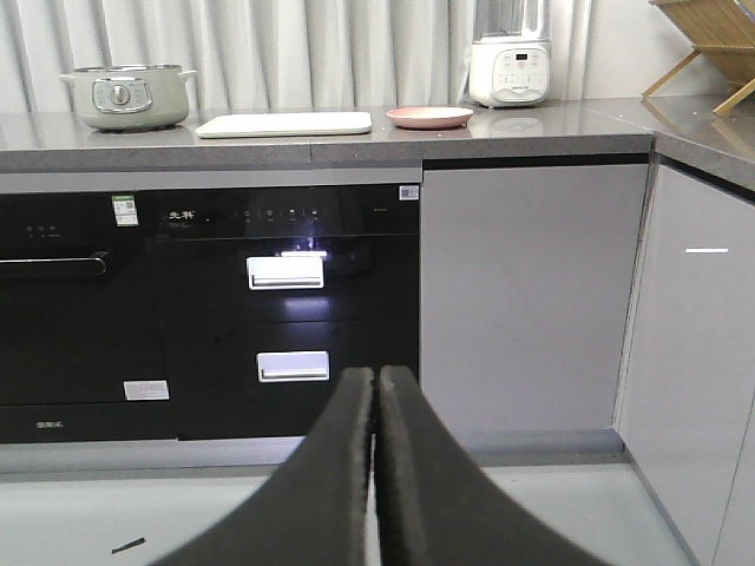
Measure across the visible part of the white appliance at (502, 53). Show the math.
Actual size: about 20.3 cm
Opposite edges: (471, 53), (549, 53)
Size in pixels = 549 - 471 = 78 px
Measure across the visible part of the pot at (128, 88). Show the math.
Actual size: about 14.3 cm
Opposite edges: (128, 65), (128, 129)
Size in pixels = 129 - 65 = 64 px
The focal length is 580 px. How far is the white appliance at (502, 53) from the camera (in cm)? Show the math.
Depth = focal length * actual size / size in pixels = 580 * 20.3 / 78 = 150.9 cm
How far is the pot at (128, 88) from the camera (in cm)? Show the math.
Depth = focal length * actual size / size in pixels = 580 * 14.3 / 64 = 129.6 cm
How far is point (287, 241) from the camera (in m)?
1.249
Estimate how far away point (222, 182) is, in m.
1.197
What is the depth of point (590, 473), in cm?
144.2
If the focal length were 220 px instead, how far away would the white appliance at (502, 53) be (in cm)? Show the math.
Depth = focal length * actual size / size in pixels = 220 * 20.3 / 78 = 57.3 cm
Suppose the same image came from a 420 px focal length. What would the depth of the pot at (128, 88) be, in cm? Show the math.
Depth = focal length * actual size / size in pixels = 420 * 14.3 / 64 = 93.8 cm
